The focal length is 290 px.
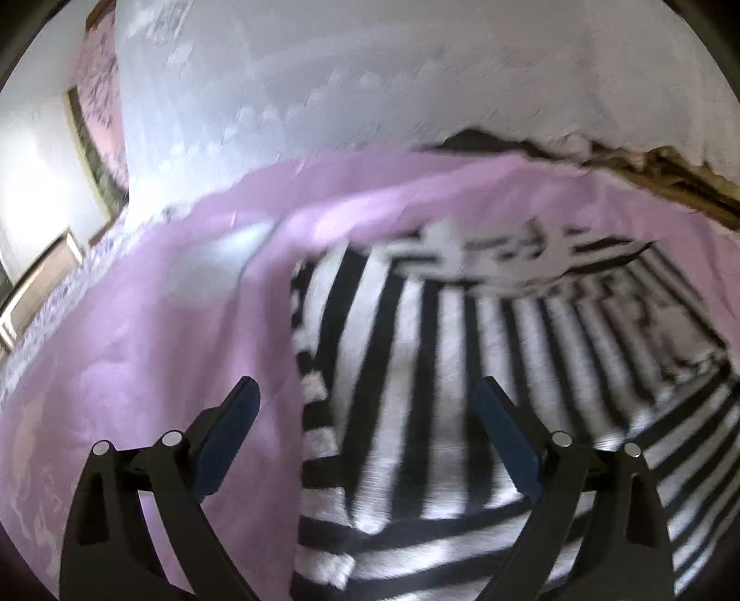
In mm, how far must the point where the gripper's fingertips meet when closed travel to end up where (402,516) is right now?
66

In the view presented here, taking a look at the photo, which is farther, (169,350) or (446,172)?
(446,172)

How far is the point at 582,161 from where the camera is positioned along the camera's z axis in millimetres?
375

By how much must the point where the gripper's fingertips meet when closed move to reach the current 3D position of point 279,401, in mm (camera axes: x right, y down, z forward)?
(-51, 21, 26)

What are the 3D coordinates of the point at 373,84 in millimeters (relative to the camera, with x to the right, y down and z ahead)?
(11, -408, 409)

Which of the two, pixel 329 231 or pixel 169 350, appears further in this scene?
pixel 329 231

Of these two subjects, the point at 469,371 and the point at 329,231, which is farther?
the point at 329,231

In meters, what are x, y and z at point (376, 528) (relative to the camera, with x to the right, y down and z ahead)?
(0.004, 0.097, 0.098)

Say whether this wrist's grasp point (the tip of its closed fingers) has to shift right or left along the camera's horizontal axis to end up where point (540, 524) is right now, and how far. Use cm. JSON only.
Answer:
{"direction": "right", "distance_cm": 3.8}

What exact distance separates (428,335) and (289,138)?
0.530 meters

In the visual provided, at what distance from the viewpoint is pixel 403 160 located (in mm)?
385

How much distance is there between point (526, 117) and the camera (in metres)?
0.375

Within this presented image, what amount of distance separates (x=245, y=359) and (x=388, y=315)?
0.335ft

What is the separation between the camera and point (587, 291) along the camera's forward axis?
18.1cm

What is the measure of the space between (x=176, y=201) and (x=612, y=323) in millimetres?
796

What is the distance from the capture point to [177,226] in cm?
40.0

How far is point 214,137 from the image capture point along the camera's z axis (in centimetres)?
49.4

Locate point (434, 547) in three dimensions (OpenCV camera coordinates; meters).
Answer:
(0.030, 0.108, 0.091)

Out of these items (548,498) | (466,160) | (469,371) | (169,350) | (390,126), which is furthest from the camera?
(390,126)

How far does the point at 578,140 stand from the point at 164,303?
0.688 metres

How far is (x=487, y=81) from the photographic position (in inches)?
13.93

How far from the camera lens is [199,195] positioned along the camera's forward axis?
553 millimetres

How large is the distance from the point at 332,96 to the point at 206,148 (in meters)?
0.312

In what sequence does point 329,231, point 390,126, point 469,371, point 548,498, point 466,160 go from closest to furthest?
point 548,498 → point 469,371 → point 329,231 → point 466,160 → point 390,126

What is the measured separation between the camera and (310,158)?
1.468 ft

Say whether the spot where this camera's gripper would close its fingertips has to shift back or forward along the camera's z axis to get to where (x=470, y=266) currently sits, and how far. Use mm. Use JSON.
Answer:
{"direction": "forward", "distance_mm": 91}

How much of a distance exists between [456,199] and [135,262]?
0.492 metres
